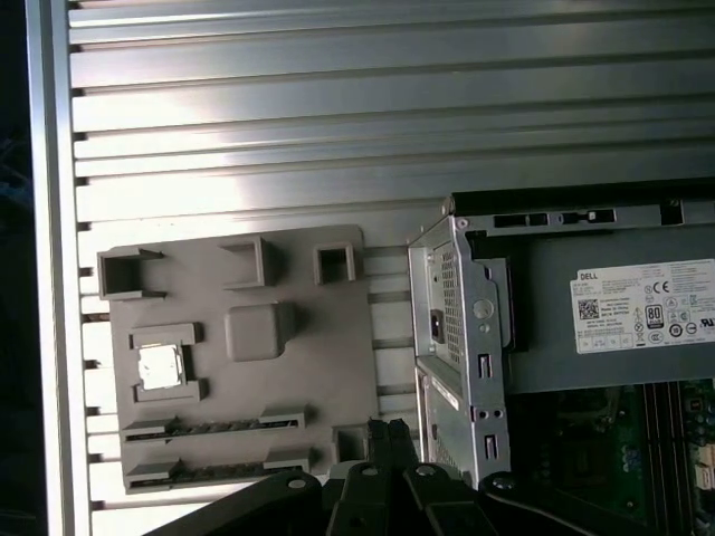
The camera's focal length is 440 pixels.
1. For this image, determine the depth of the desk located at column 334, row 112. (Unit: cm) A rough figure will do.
39 centimetres
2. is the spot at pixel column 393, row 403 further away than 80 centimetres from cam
no
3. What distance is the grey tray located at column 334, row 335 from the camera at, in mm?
374 millimetres
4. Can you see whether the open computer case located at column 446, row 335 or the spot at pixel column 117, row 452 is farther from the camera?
the spot at pixel column 117, row 452
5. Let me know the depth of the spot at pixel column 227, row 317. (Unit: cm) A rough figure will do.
24 centimetres
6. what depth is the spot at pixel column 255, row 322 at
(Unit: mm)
235 millimetres
